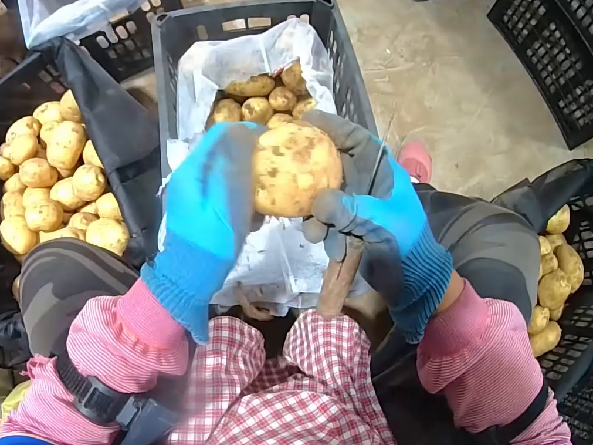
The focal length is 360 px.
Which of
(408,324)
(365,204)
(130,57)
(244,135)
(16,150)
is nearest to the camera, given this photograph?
(244,135)

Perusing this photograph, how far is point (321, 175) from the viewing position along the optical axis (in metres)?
0.242

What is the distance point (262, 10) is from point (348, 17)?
1.232 feet

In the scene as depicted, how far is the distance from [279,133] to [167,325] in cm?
16.5

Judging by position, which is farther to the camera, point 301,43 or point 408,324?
point 301,43

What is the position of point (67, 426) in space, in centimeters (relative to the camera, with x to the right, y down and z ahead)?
(-17.5, 17.1, 21.6)

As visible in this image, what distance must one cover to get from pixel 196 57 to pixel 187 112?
120mm

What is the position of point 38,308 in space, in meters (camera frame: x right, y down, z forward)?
(-0.246, 0.085, 0.279)

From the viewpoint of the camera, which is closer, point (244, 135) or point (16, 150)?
point (244, 135)

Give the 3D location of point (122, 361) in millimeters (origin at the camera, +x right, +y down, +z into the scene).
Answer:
(-128, 107, 237)

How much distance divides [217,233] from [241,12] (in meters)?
0.519

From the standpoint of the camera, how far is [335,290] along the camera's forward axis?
31.8 cm

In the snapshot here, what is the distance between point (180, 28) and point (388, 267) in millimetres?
548

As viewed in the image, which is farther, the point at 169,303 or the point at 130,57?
the point at 130,57

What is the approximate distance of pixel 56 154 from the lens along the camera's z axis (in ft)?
1.815

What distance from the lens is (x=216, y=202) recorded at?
9.19 inches

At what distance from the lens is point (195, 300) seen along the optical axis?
25.2 centimetres

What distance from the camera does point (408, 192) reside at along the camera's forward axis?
27.7 centimetres

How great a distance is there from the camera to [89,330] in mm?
234

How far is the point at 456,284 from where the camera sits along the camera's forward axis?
272 mm

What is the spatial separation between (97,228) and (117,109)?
21.3 cm

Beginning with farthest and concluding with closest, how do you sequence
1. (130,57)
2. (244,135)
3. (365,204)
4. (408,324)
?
(130,57), (408,324), (365,204), (244,135)

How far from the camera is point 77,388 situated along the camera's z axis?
0.231 m
